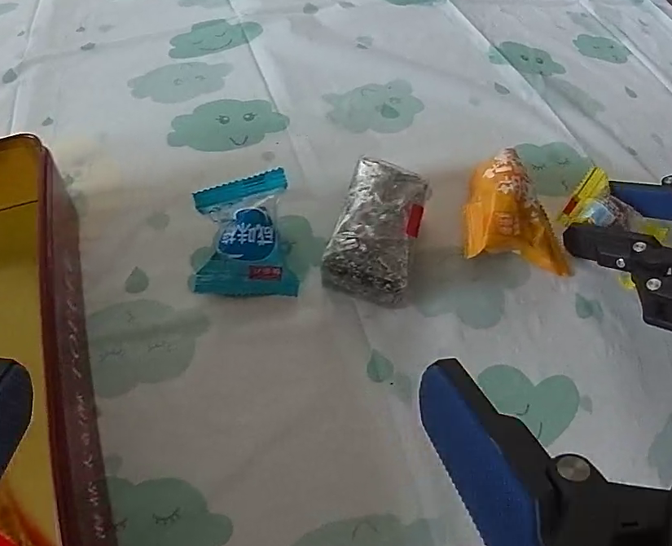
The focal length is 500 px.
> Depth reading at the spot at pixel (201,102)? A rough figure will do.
28 cm.
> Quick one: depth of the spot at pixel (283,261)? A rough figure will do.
21 cm.
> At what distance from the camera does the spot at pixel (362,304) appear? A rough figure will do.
22 cm.
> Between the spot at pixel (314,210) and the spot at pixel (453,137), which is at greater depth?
The spot at pixel (453,137).
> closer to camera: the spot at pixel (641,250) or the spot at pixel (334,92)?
The spot at pixel (641,250).
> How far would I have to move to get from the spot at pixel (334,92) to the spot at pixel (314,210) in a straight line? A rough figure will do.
10 cm.
